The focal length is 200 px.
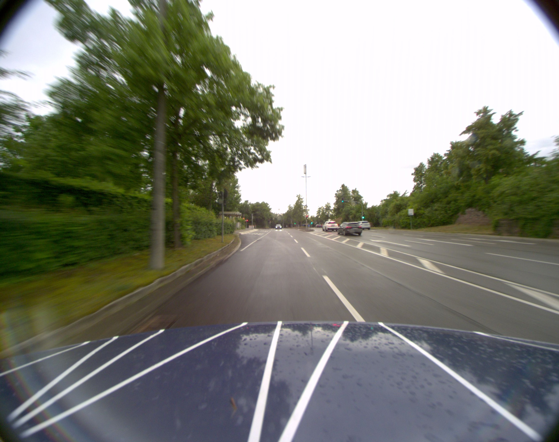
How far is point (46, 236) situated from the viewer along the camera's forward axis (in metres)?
3.63

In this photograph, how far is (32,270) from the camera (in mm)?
3447

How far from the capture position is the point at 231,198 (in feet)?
95.7

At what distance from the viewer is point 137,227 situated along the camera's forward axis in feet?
19.3

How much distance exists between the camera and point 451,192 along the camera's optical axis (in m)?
24.0

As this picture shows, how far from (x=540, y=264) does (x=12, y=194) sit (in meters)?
17.6

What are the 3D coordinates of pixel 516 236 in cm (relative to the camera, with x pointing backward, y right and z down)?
(-1350, 1624, 93)

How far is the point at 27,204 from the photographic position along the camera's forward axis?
6.40 metres

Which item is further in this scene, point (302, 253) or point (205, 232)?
point (205, 232)

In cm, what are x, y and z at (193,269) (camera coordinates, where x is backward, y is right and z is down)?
(-601, -266, 142)

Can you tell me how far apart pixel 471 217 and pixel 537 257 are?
1634cm

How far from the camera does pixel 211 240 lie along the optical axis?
40.0 feet

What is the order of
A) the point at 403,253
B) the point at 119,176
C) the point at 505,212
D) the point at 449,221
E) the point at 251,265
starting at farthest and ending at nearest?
the point at 449,221, the point at 505,212, the point at 403,253, the point at 251,265, the point at 119,176

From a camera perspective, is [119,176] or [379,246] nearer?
[119,176]

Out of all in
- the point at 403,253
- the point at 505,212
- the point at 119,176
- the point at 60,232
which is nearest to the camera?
the point at 60,232

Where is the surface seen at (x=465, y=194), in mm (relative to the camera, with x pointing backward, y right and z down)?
(-23590, 22167, -3480)

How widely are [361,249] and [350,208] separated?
53.7 m

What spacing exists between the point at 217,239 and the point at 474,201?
26258 millimetres

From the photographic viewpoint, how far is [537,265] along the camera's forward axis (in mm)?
6845

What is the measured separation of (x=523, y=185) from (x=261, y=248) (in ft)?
62.1

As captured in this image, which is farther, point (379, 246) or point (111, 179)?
point (379, 246)

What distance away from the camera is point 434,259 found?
8187mm

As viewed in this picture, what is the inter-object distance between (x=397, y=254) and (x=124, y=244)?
10683 millimetres
